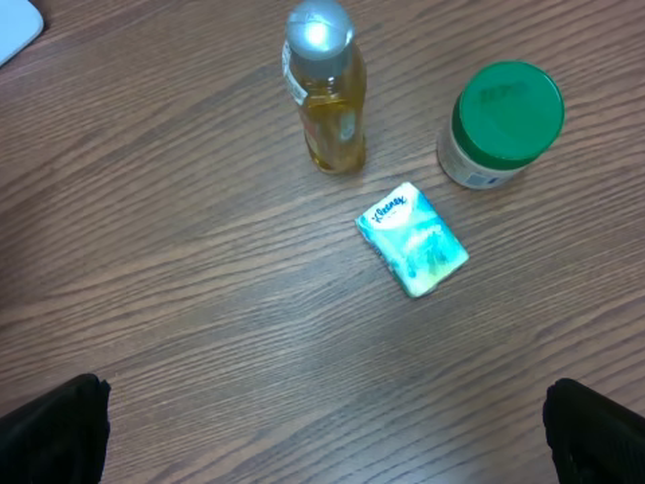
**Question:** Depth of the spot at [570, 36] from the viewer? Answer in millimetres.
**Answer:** 353

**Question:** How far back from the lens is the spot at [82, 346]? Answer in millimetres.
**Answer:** 360

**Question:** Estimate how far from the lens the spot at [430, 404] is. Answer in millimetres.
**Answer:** 331

